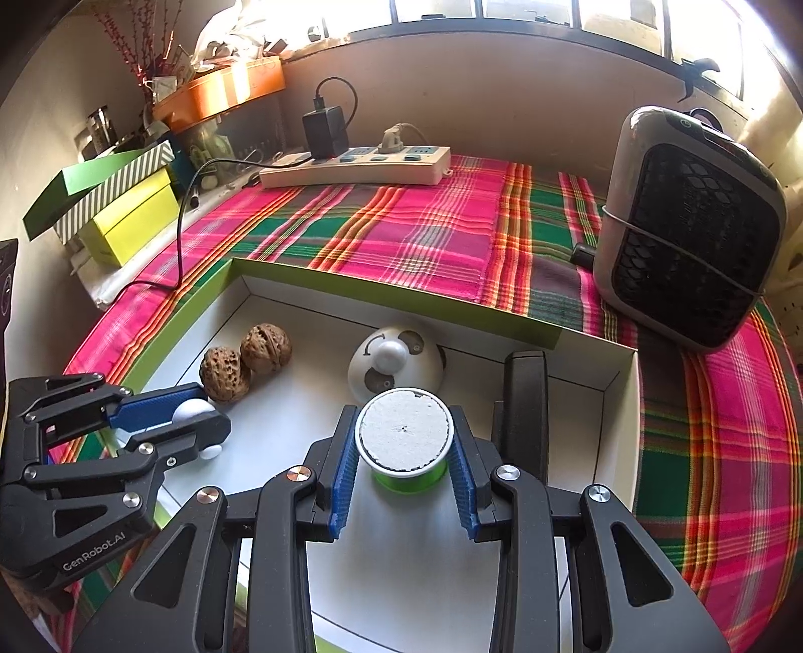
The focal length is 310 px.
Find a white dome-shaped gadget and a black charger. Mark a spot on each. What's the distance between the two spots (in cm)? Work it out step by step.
White dome-shaped gadget: pixel (397, 356), depth ~ 12.8 cm
Black charger: pixel (324, 125), depth ~ 29.8 cm
Difference across the image ~ 27.4 cm
Depth difference = 29.8 - 12.8 = 17.0 cm
Straight-line distance = sqrt(difference across the image**2 + depth difference**2) = sqrt(27.4**2 + 17.0**2) = 32.2 cm
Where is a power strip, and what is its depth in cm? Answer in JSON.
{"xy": [419, 164], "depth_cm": 28.4}
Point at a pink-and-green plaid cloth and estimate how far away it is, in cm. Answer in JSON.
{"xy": [489, 236], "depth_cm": 22.5}
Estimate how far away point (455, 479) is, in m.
0.090
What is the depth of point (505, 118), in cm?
34.3
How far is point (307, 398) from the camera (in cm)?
14.8
